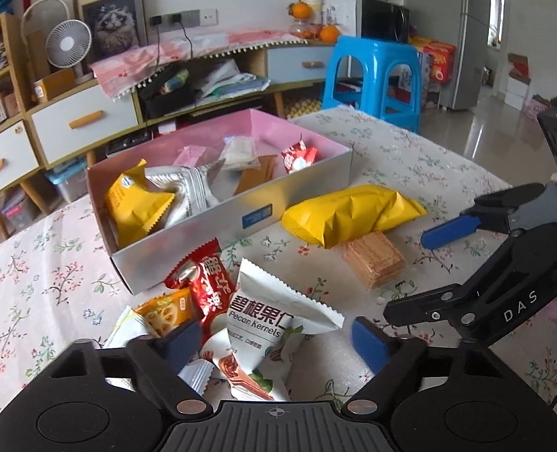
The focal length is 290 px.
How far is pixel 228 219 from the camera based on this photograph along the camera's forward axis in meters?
0.23

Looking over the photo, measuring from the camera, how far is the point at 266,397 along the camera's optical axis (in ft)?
0.45

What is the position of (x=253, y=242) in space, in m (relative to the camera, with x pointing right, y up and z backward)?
(-0.022, -0.014, -0.256)

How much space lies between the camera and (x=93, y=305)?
20.9 cm

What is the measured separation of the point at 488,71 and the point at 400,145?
12.996ft

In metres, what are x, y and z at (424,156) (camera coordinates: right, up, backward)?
(0.221, 0.110, -0.397)

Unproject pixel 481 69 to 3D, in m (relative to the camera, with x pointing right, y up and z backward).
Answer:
(1.618, 1.314, -1.664)

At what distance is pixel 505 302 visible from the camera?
99mm

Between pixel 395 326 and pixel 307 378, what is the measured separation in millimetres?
65

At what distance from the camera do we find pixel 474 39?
4.550ft

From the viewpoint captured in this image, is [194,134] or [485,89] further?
[485,89]

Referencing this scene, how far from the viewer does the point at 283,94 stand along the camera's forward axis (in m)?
1.35

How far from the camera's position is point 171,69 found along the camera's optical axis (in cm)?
87.4

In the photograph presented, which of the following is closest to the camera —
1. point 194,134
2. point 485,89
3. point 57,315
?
point 57,315

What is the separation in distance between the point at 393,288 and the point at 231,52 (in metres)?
1.09

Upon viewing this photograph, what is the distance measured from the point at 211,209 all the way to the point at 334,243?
3.93 inches

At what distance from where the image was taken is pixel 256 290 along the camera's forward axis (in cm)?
16.8

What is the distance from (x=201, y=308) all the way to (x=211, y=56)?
1.05 meters

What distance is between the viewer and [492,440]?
3.5 centimetres

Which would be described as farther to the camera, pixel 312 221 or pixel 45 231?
pixel 45 231

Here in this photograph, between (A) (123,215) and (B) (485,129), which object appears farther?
(B) (485,129)

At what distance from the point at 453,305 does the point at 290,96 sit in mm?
1435

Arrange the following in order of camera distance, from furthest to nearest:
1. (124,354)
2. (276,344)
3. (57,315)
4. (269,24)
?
(269,24) → (57,315) → (276,344) → (124,354)
